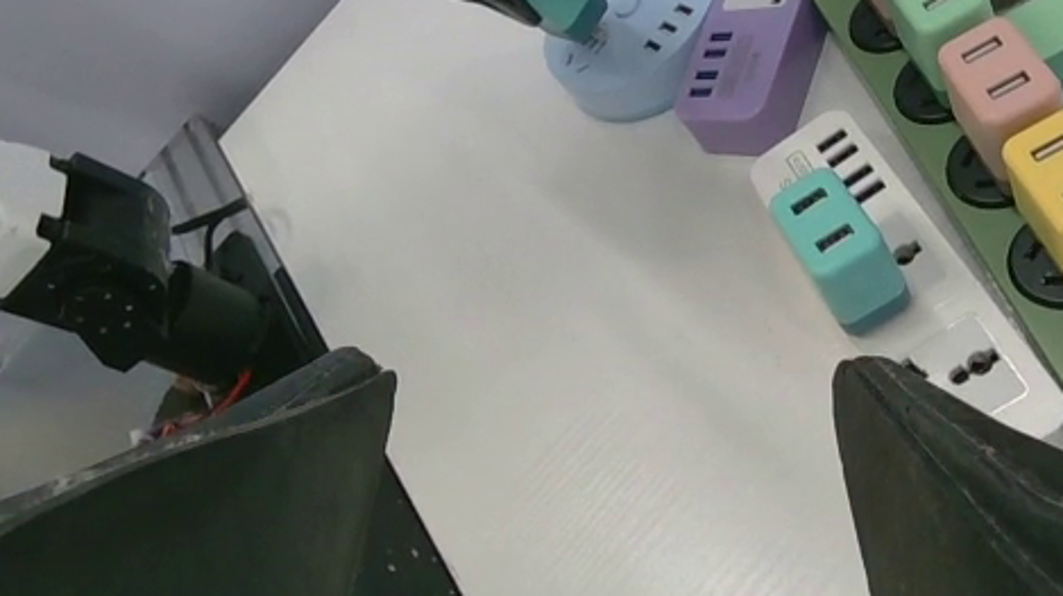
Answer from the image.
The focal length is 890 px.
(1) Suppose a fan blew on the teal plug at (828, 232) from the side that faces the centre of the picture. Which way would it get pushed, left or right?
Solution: Right
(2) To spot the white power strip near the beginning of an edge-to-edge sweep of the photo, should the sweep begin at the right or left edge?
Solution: Right
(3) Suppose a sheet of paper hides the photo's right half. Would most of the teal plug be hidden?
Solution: Yes
